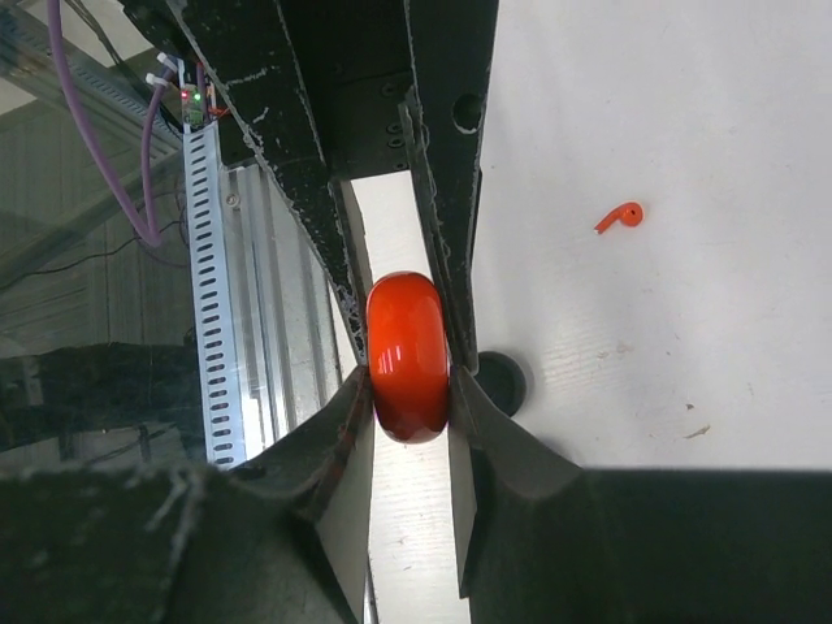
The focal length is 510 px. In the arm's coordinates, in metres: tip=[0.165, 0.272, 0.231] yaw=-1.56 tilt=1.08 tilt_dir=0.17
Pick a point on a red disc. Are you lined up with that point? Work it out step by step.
Red disc: at (406, 328)
Spot straight below the gripper: (413, 375)
Offset right in the picture ≈ 0.005 m
Offset up in the picture ≈ 0.011 m
Picture right, in the arm's axes = (cos(yaw), sin(yaw)) = (cos(-1.56), sin(-1.56)) = (0.011, -1.000)
Picture up, in the arm's axes = (-sin(yaw), cos(yaw)) = (1.000, 0.011)
Move = offset right * picture right + offset up * picture up = 0.005 * (0.011, -1.000) + 0.011 * (1.000, 0.011) = (0.011, -0.005) m
New position = tip + move = (0.165, 0.272) + (0.011, -0.005) = (0.176, 0.267) m
Length of the move = sqrt(0.011^2 + (-0.005)^2) = 0.012 m
Lined up (within 0.02 m)? 0.012 < 0.02, so yes
